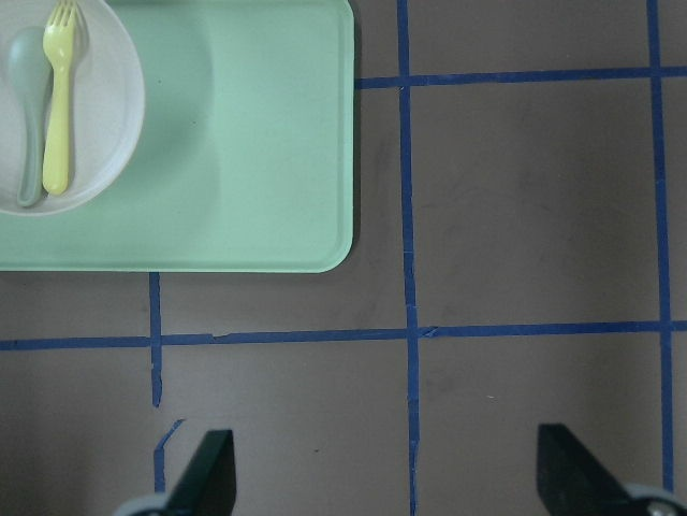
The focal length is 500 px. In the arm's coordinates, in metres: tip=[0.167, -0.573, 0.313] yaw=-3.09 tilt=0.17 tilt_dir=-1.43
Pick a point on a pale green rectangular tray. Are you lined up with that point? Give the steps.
Pale green rectangular tray: pixel (237, 180)
Where the gripper would land: (367, 342)
Error right in the picture ≈ -0.119 m
Error up in the picture ≈ 0.156 m
Picture right, in the arm's axes = (cos(yaw), sin(yaw)) = (cos(-3.09), sin(-3.09)) = (-0.999, -0.052)
Picture up, in the arm's axes = (-sin(yaw), cos(yaw)) = (0.052, -0.999)
Move = error right · picture right + error up · picture up = -0.119 · (-0.999, -0.052) + 0.156 · (0.052, -0.999) = (0.127, -0.150) m
New position = tip + move = (0.167, -0.573) + (0.127, -0.150) = (0.294, -0.723) m
Distance to move = √(0.127² + (-0.150)²) = 0.197 m
Lined up (within 0.02 m)? 0.197 ≥ 0.02, so no
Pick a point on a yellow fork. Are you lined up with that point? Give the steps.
Yellow fork: pixel (58, 38)
Where the gripper would land: (367, 342)
Error right in the picture ≈ -0.258 m
Error up in the picture ≈ 0.270 m
Picture right, in the arm's axes = (cos(yaw), sin(yaw)) = (cos(-3.09), sin(-3.09)) = (-0.999, -0.052)
Picture up, in the arm's axes = (-sin(yaw), cos(yaw)) = (0.052, -0.999)
Move = error right · picture right + error up · picture up = -0.258 · (-0.999, -0.052) + 0.270 · (0.052, -0.999) = (0.272, -0.256) m
New position = tip + move = (0.167, -0.573) + (0.272, -0.256) = (0.439, -0.829) m
Distance to move = √(0.272² + (-0.256)²) = 0.374 m
Lined up (within 0.02 m)? 0.374 ≥ 0.02, so no
